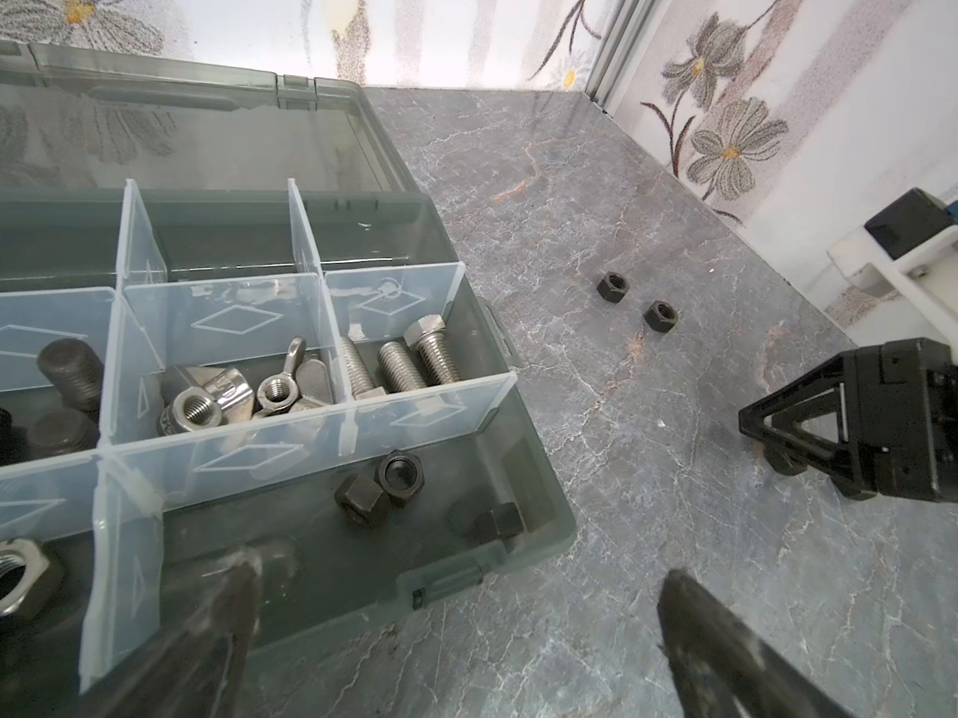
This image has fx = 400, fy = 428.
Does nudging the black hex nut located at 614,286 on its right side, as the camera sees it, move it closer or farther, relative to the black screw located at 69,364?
closer

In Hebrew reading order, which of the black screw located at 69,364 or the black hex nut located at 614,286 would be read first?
the black hex nut

